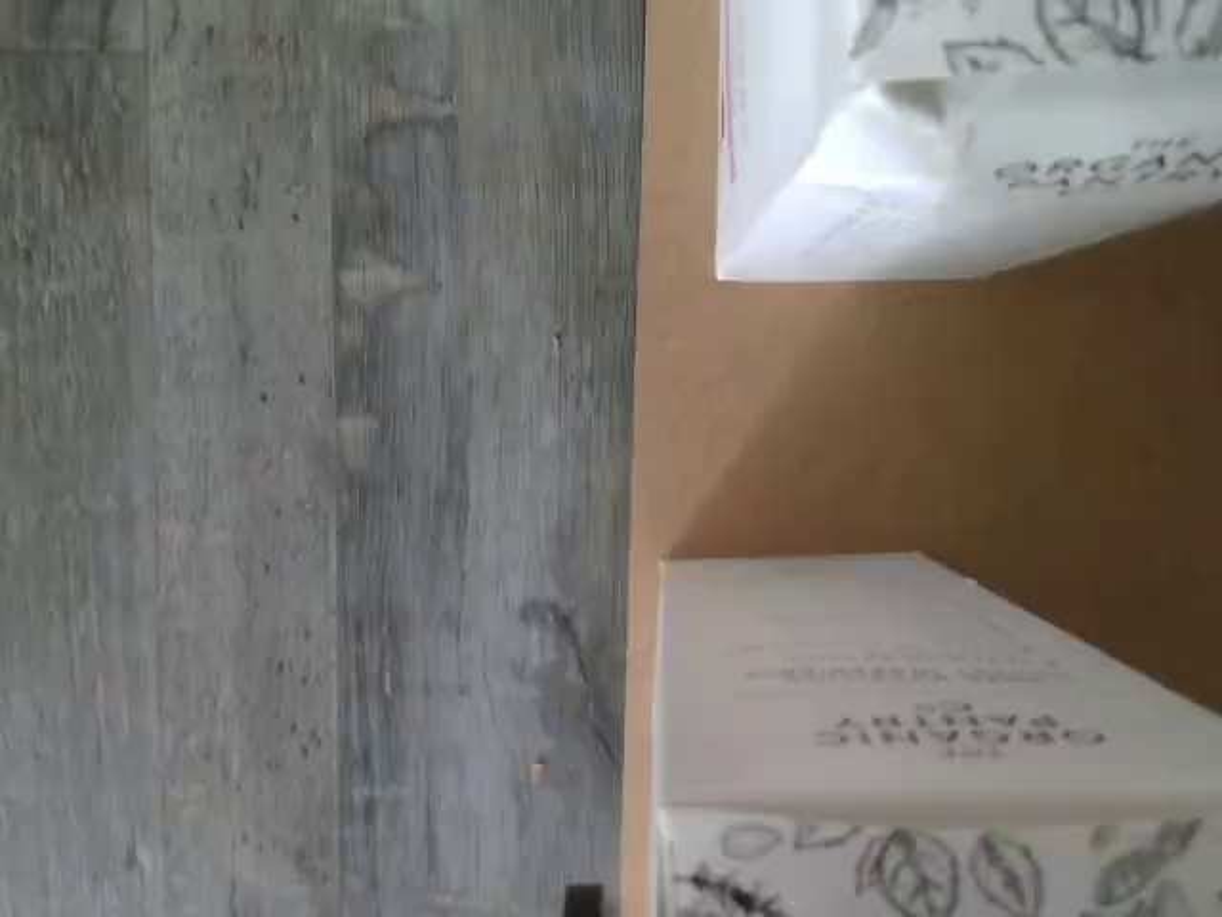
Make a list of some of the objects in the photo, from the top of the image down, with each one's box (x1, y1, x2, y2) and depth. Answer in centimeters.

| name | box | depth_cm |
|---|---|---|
| brown cardboard sheet | [622, 0, 1222, 917] | 28.4 |
| white printed box | [716, 0, 1222, 281] | 11.9 |
| white printed box | [653, 556, 1222, 917] | 12.6 |

